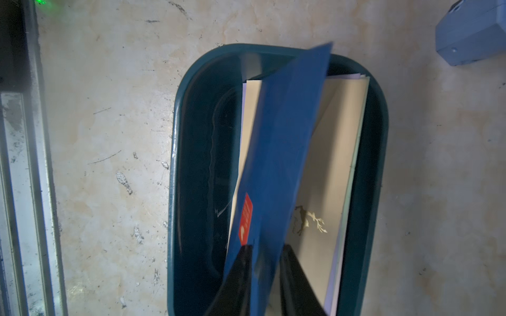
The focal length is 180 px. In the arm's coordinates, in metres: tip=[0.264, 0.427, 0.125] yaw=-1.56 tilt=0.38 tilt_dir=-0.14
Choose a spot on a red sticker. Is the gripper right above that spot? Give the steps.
Red sticker: at (246, 218)
Spot straight below the gripper: (260, 255)
Error right in the picture ≈ -0.008 m
Error up in the picture ≈ 0.005 m
Picture right, in the arm's axes = (cos(yaw), sin(yaw)) = (cos(-1.56), sin(-1.56)) = (0.011, -1.000)
Picture up, in the arm's axes = (-sin(yaw), cos(yaw)) = (1.000, 0.011)
Move = error right × picture right + error up × picture up = -0.008 × (0.011, -1.000) + 0.005 × (1.000, 0.011) = (0.005, 0.008) m
Goal = tip + move = (0.264, 0.427) + (0.005, 0.008) = (0.269, 0.435) m
Length of the move = √(0.005² + 0.008²) = 0.009 m
Lined up (within 0.02 m)? 0.009 < 0.02, so yes
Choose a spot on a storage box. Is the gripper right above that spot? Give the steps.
Storage box: at (191, 192)
Spot straight below the gripper: (260, 255)
Error right in the picture ≈ -0.059 m
Error up in the picture ≈ 0.013 m
Picture right, in the arm's axes = (cos(yaw), sin(yaw)) = (cos(-1.56), sin(-1.56)) = (0.011, -1.000)
Picture up, in the arm's axes = (-sin(yaw), cos(yaw)) = (1.000, 0.011)
Move = error right × picture right + error up × picture up = -0.059 × (0.011, -1.000) + 0.013 × (1.000, 0.011) = (0.012, 0.059) m
Goal = tip + move = (0.264, 0.427) + (0.012, 0.059) = (0.276, 0.486) m
Length of the move = √(0.012² + 0.059²) = 0.060 m
Lined up (within 0.02 m)? 0.060 ≥ 0.02, so no
